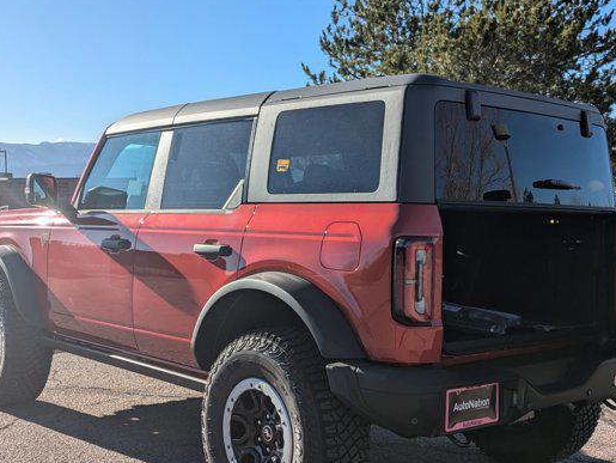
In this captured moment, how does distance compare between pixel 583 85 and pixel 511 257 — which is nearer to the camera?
pixel 511 257

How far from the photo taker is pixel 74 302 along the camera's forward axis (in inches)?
180

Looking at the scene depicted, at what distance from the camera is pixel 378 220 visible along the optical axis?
2.87 m

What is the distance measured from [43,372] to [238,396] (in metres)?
2.35

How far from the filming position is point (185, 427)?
15.8ft

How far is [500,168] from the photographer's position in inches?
130

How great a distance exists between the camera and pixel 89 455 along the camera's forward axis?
424 centimetres

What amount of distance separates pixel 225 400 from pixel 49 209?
7.42ft

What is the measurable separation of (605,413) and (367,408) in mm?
3204

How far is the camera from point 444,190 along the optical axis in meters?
3.01

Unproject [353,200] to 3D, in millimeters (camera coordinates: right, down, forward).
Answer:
(191, -131, 3025)

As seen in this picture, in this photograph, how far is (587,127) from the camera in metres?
3.75

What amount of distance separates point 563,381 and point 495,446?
1045mm

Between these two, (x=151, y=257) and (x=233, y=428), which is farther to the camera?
(x=151, y=257)

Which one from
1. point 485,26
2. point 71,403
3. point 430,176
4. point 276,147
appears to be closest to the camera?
point 430,176

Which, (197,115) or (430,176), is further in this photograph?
(197,115)

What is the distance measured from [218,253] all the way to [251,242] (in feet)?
0.69

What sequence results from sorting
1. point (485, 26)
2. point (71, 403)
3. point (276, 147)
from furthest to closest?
point (485, 26) → point (71, 403) → point (276, 147)

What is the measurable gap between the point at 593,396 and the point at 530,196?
0.97 meters

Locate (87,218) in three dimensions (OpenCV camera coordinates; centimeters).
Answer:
(-136, -8, 452)

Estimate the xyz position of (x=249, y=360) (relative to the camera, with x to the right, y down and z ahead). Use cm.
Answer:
(-26, 57, 321)

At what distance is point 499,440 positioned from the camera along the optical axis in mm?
4117

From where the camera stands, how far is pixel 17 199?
1927 cm
